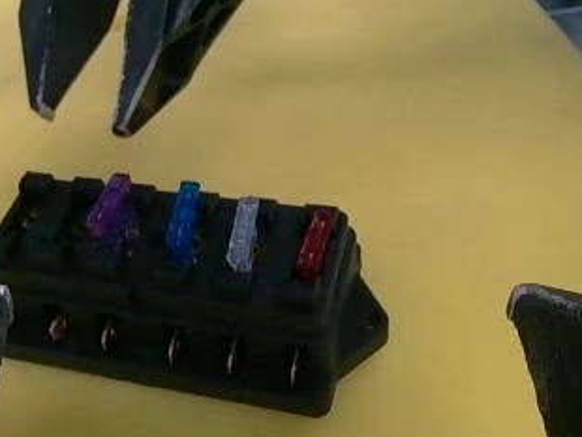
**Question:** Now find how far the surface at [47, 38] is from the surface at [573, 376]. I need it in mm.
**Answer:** The distance separating the surface at [573, 376] and the surface at [47, 38] is roughly 101 mm.

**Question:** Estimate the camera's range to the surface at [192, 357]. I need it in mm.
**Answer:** The surface at [192, 357] appears at a camera distance of 174 mm.

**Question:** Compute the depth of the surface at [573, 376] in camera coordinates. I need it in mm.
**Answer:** As far as I can tell, the surface at [573, 376] is 91 mm from the camera.

